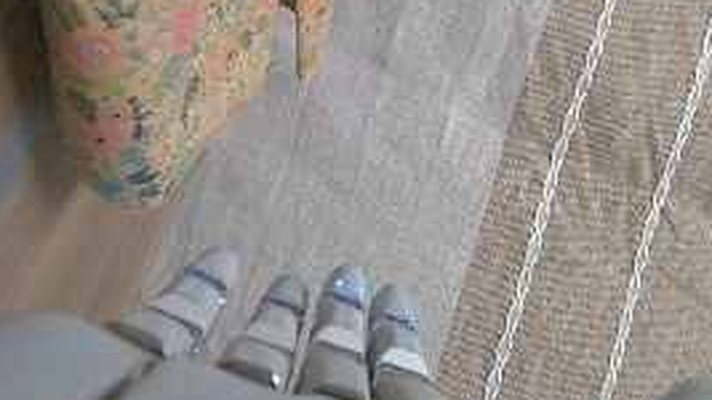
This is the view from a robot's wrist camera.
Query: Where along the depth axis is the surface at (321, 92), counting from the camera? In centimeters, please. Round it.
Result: about 54 cm
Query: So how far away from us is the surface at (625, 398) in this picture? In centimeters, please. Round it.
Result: about 51 cm
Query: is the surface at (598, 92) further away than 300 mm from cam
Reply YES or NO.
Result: YES
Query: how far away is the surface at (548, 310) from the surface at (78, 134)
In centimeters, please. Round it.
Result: about 41 cm
